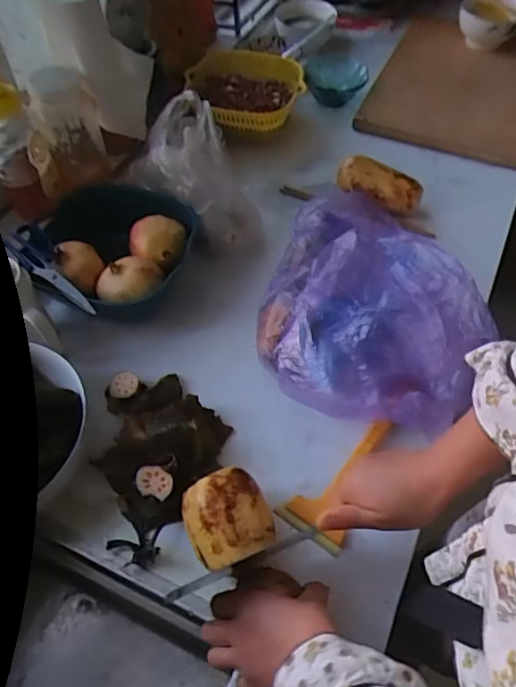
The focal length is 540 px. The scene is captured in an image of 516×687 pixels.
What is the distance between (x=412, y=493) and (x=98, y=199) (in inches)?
21.55

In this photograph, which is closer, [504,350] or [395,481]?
[504,350]

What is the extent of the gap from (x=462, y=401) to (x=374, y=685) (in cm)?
35.6

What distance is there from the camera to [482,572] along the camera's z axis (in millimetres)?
390

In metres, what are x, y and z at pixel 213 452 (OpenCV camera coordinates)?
(-0.049, 0.121, 0.598)

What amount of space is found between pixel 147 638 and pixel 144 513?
0.237 metres

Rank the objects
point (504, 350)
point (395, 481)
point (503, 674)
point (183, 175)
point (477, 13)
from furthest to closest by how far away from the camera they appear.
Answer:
1. point (477, 13)
2. point (183, 175)
3. point (395, 481)
4. point (504, 350)
5. point (503, 674)

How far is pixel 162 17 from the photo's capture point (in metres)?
0.780

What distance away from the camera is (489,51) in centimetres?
101.8

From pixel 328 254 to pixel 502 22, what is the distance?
2.450 feet

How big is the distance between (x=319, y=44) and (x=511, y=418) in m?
0.892

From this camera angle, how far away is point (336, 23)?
1.051 meters

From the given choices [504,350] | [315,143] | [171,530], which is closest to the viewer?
[504,350]

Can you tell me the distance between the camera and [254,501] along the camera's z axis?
1.727 ft

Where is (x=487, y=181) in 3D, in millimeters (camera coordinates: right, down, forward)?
(370, -261, 867)

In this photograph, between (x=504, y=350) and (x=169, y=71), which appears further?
(x=169, y=71)

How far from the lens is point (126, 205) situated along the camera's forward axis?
74.5cm

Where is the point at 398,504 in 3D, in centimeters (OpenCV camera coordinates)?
(12.2, 13.9, 46.5)

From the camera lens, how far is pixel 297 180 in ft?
2.748

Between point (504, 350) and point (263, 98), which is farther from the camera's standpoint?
point (263, 98)

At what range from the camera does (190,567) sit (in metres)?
0.544

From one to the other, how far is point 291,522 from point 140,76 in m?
0.631

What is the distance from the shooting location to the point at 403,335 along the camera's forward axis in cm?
65.8
